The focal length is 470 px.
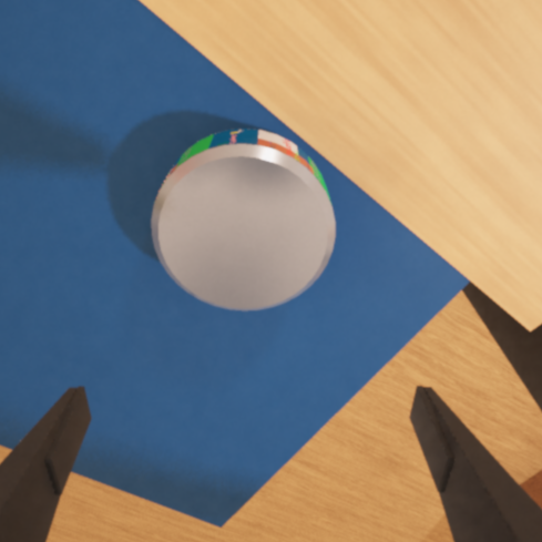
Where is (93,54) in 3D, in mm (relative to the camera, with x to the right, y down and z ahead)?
(-79, -96, 205)

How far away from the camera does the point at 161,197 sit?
0.204 m

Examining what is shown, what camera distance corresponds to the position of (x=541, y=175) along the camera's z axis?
0.234m

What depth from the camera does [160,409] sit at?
1.039 feet

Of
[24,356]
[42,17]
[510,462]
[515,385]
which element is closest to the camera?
[42,17]

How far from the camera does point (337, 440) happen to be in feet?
5.030

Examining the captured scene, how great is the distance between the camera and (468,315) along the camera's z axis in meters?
1.280

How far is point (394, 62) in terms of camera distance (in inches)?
8.14

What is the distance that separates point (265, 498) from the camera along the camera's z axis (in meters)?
1.688

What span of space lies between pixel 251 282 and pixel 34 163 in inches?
4.85

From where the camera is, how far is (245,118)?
219mm

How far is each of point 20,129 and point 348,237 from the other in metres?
0.172

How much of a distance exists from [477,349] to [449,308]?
0.579 feet

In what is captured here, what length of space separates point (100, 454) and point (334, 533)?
1.737 metres

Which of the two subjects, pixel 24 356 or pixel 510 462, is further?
pixel 510 462

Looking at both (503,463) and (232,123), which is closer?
(232,123)

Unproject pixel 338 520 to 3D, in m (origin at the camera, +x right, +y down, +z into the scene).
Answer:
(0.252, 0.931, 1.755)

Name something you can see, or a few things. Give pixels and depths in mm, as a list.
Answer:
- can (244,221): 208 mm
